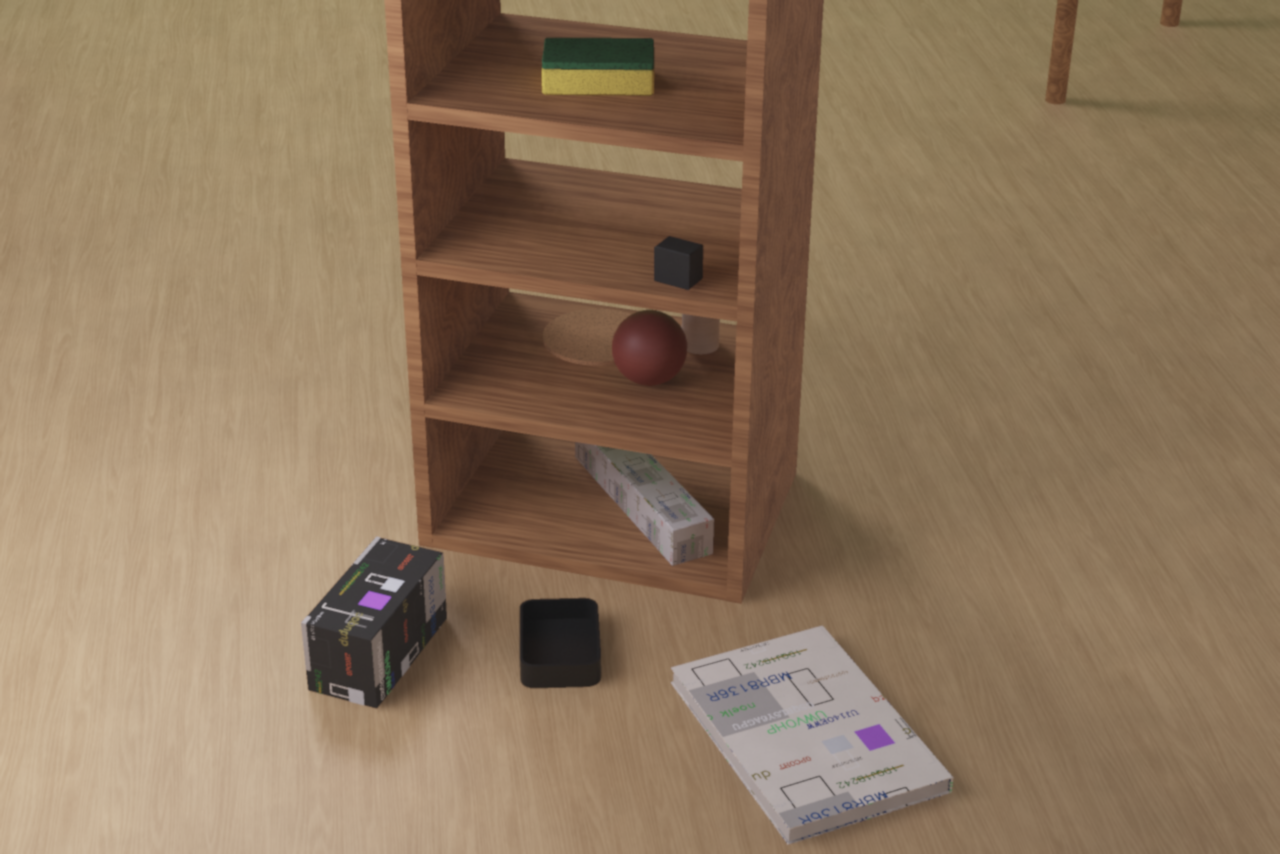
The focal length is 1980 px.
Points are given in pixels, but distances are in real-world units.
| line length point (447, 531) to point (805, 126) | 49 cm. |
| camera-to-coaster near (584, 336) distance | 181 cm. |
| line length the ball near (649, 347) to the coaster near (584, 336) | 13 cm. |
